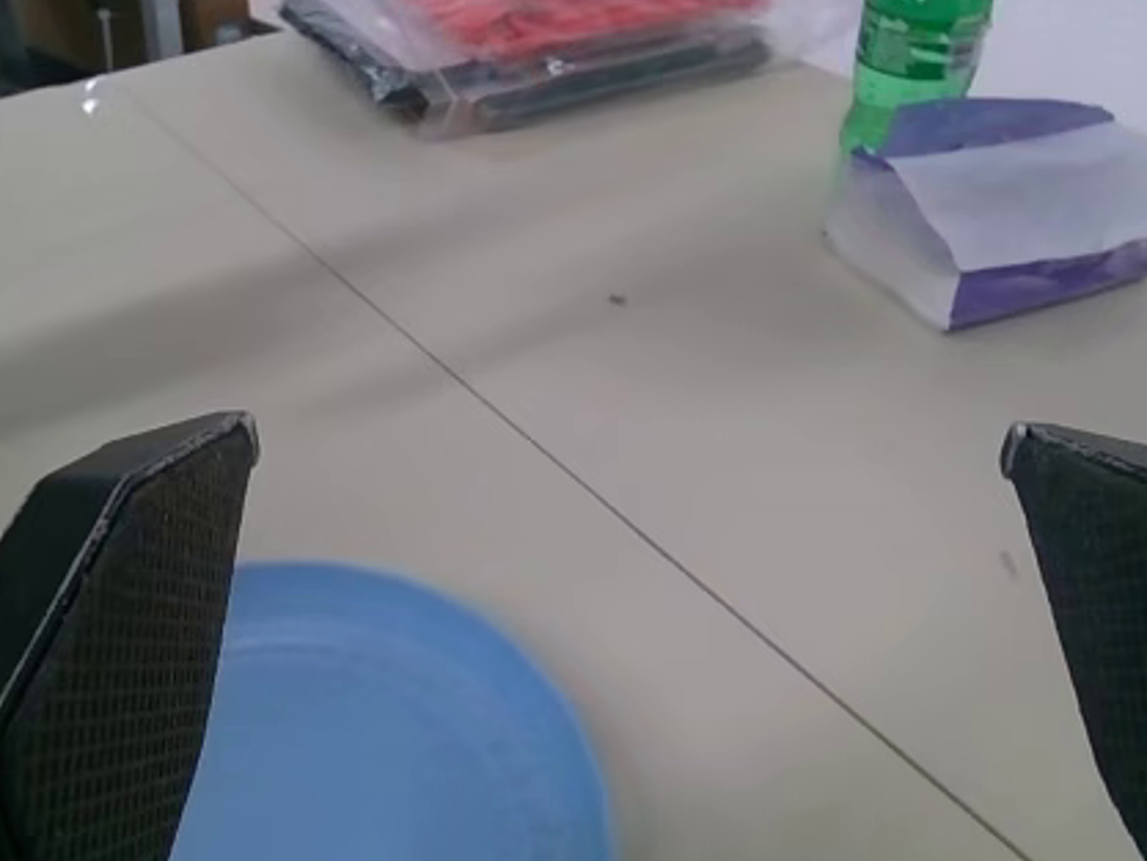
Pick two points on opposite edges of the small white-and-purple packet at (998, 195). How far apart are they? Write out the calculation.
Physical size ≈ 11.1 cm
Edge pixels: (973, 99), (1029, 309)
Size in the image = √((1029 − 973)² + (309 − 99)²) = 217 px
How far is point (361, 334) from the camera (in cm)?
51.6
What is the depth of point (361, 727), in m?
0.326
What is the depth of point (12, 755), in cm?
5.9
